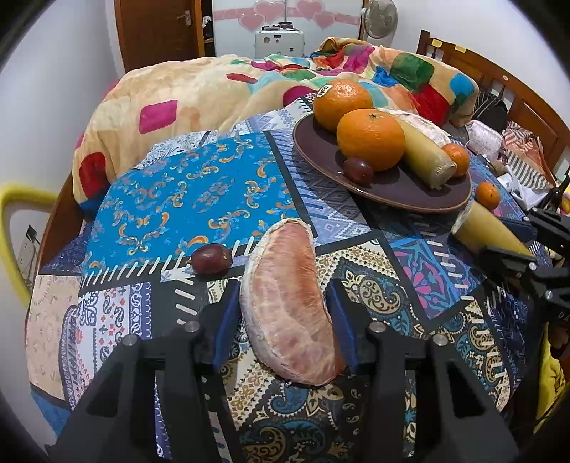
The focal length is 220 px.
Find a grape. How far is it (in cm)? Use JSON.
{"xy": [212, 258], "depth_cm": 12.6}
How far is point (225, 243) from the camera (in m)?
0.15
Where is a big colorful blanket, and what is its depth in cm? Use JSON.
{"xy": [161, 102], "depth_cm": 37.2}
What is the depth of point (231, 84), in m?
0.41
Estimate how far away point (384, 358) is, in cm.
5.8
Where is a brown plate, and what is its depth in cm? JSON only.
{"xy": [396, 187], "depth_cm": 17.2}
